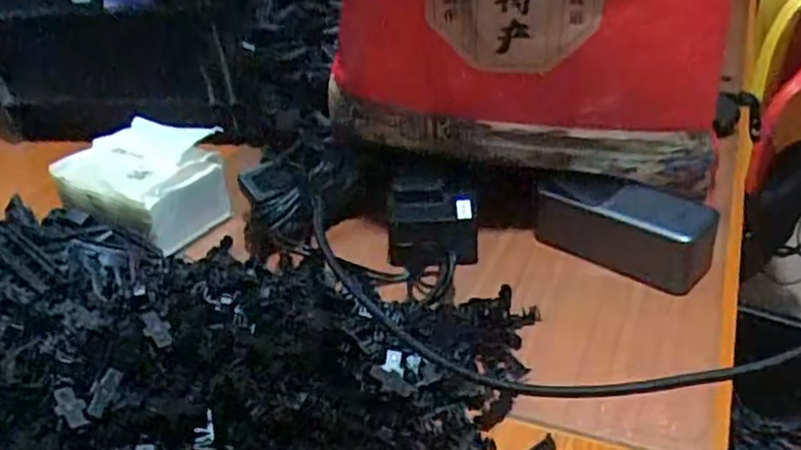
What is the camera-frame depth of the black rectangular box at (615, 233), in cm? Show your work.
Edge pixels: (537, 199), (713, 255)
Actual span across the view ≈ 14.3 cm
Span in pixels = sqrt((713 - 537)^2 + (255 - 199)^2) = 185 px
Focal length ≈ 710 px
Distance from the camera = focal length * actual span / span in pixels = 710 * 14.3 / 185 = 54.9 cm
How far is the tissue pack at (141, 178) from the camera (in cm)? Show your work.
Edge pixels: (49, 172), (225, 173)
Actual span across the view ≈ 15.9 cm
Span in pixels = sqrt((225 - 49)^2 + (173 - 172)^2) = 176 px
Distance from the camera = focal length * actual span / span in pixels = 710 * 15.9 / 176 = 64.1 cm
